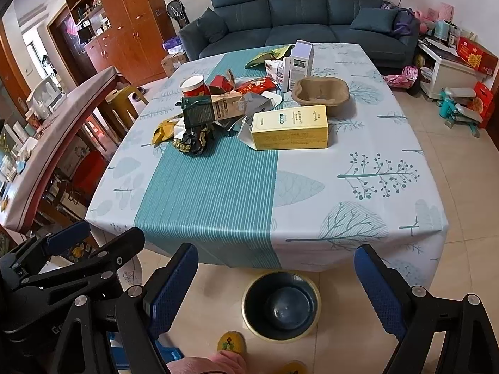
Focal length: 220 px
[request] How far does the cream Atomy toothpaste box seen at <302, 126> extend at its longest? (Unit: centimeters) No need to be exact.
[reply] 11
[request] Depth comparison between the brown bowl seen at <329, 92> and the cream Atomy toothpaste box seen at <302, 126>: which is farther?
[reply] brown bowl
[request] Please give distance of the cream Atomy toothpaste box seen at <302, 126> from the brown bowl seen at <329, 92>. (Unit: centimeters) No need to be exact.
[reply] 15
